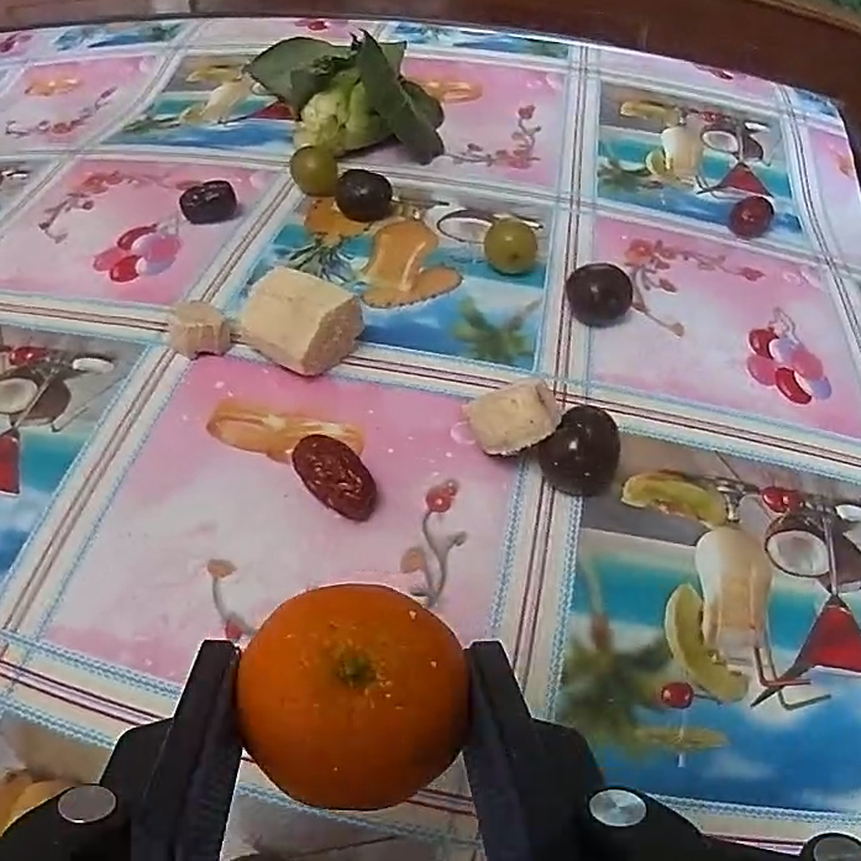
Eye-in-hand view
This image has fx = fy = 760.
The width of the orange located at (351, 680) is 0.033 m.
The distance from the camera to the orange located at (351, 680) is 0.101 m.
